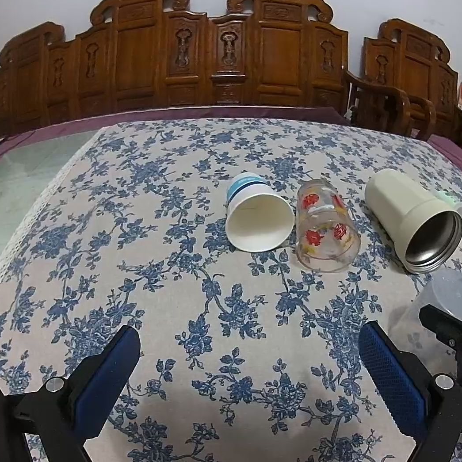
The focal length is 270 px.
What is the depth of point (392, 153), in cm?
57.5
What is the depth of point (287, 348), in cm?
21.8
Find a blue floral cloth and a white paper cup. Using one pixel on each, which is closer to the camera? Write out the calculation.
Blue floral cloth: at (249, 412), depth ≈ 17.5 cm
White paper cup: at (259, 217), depth ≈ 27.8 cm
Compare the depths: 17.5 < 27.8
Answer: blue floral cloth
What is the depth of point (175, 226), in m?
0.323
